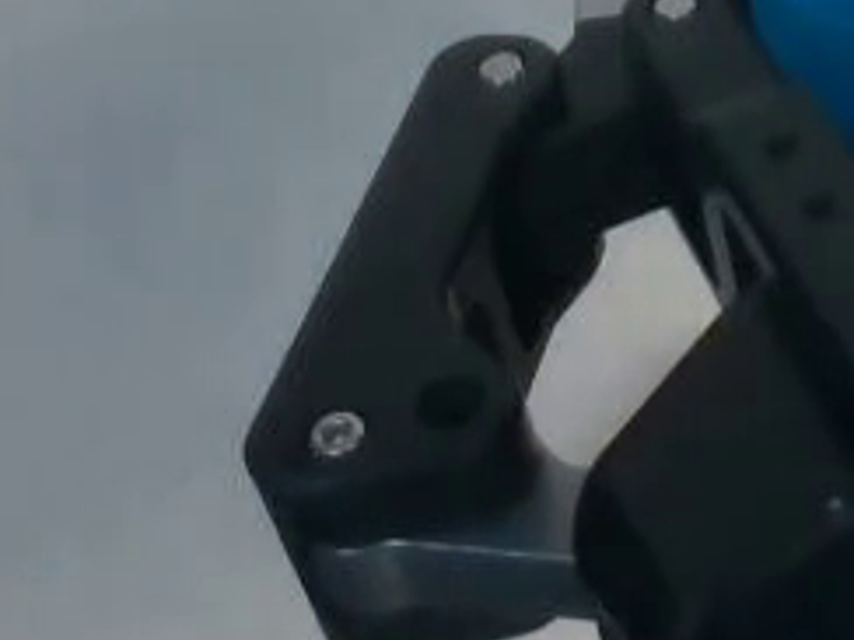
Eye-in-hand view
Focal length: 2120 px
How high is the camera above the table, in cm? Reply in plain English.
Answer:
The camera is 32.1 centimeters above the table.
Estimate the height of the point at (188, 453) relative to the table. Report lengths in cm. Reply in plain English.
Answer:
Relative to the table, the height of the point at (188, 453) is 0.0 centimeters.
